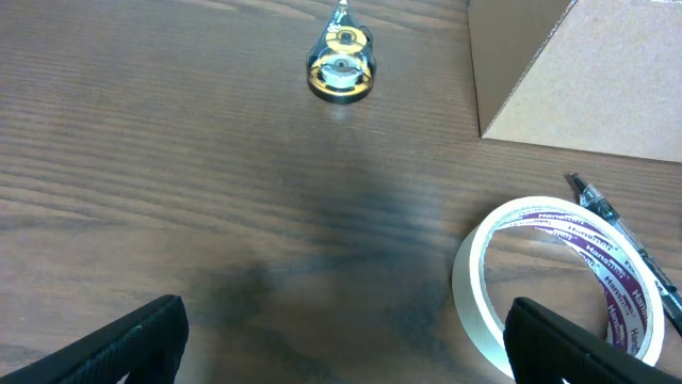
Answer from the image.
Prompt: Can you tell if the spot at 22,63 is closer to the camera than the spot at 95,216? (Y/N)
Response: N

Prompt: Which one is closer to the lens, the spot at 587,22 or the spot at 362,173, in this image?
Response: spot at 587,22

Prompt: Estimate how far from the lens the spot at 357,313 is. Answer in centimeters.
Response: 17.0

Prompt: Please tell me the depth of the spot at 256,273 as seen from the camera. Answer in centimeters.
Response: 17.6

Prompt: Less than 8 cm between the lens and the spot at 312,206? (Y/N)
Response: N

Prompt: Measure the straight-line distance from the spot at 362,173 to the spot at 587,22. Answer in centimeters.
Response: 12.6

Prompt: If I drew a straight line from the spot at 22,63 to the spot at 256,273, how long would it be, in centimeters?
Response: 21.8

